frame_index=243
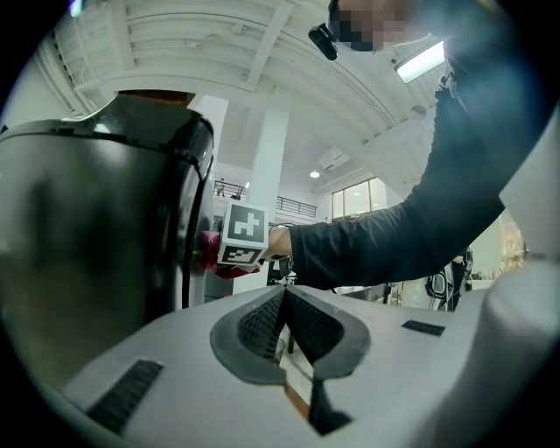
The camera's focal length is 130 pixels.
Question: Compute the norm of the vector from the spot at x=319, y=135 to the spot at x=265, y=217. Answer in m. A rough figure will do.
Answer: 1.9

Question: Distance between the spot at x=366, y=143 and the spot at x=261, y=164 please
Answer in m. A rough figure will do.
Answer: 1.9

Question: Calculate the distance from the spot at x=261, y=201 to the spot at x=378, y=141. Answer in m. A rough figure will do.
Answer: 2.0

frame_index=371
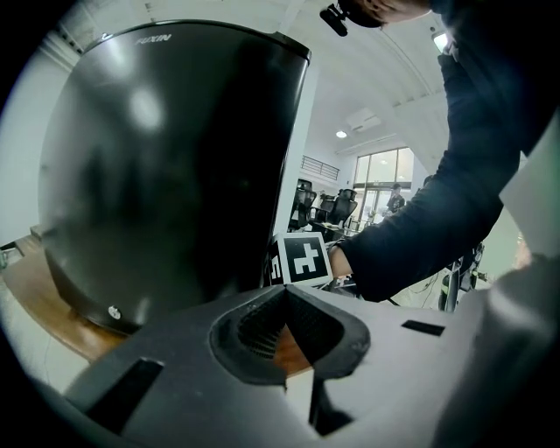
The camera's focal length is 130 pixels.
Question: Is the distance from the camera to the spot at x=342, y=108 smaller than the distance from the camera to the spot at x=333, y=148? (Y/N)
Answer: Y.

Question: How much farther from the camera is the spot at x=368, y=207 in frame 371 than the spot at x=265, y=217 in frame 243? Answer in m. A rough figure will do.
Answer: 5.1

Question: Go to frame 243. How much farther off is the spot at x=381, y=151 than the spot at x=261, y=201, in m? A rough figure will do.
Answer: 0.8

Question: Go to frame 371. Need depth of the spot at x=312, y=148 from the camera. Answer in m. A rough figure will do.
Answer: 6.3

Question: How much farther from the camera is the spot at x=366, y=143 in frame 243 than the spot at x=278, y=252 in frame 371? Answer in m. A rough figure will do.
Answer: 1.6

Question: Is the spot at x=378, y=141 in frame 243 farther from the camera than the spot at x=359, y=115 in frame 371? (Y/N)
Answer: N.

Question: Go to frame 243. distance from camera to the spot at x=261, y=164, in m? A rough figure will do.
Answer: 1.0

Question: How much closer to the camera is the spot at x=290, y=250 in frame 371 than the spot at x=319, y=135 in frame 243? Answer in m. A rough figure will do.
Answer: 1.5

